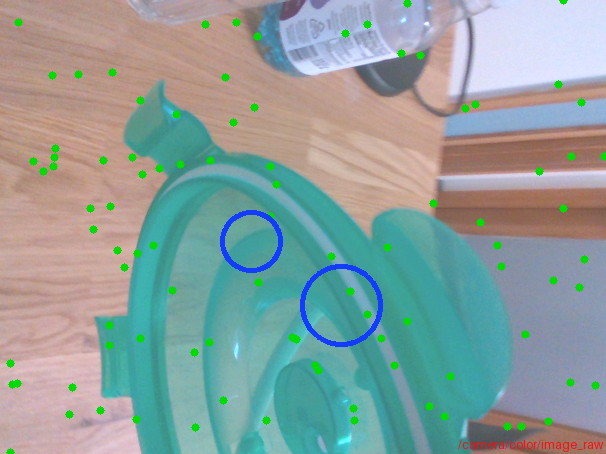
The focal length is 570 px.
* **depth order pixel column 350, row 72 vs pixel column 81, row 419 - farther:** pixel column 350, row 72
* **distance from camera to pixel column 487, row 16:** 1.062 metres
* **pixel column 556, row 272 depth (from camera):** 1.601 metres
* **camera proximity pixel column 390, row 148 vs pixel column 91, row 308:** pixel column 91, row 308
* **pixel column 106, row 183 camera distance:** 0.390 metres
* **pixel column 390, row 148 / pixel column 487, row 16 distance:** 0.558 metres
